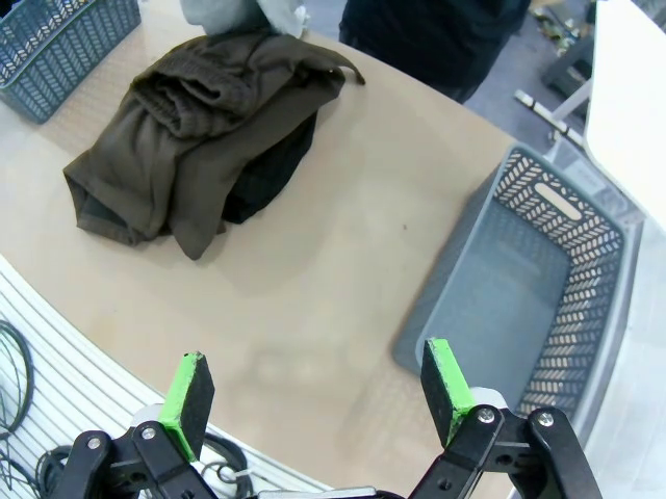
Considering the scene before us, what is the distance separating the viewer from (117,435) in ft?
1.660

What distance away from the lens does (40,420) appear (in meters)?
0.486

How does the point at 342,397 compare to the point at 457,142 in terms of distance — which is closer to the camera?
the point at 342,397

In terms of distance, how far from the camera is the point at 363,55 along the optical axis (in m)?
0.577

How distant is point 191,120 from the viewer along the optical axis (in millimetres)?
352

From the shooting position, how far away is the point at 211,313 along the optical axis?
44.4 cm

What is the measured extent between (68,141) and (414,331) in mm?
574

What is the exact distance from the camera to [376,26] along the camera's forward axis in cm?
65.3

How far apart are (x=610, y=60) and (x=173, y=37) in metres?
1.069

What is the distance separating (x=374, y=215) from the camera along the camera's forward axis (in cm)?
50.1

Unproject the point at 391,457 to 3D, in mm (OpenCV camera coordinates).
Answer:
(74, 253, 423)

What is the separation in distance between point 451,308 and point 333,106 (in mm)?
337

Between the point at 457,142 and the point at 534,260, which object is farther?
the point at 457,142

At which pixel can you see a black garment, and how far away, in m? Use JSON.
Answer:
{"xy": [273, 166], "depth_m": 0.435}

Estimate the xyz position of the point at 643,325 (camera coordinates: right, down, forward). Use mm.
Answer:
(781, 177, 706)

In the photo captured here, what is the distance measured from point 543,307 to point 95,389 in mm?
724

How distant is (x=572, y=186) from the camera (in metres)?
0.413
